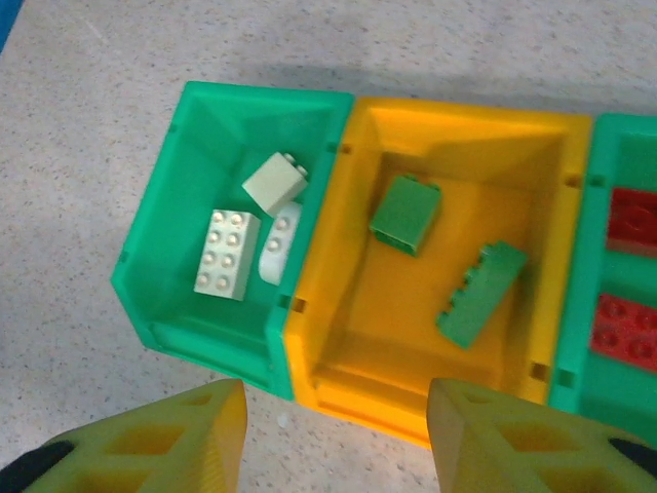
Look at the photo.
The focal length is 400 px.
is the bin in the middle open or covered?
it's open at the top, with no lid on it.
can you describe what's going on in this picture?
a gripper with two yellowish fingers is over a row of plastic bins on a speckled grey surface. the bins are green and orange, and toy building bricks seem to be sorted into them by colour.
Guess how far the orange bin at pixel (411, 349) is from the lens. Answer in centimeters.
25.6
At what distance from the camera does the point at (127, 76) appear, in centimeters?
40.2
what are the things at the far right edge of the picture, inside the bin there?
they're red toy building bricks with studs on top, partly cut off by the edge of the photo.
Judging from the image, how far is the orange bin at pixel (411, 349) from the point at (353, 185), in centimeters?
11.1
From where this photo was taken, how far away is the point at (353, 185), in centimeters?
22.4
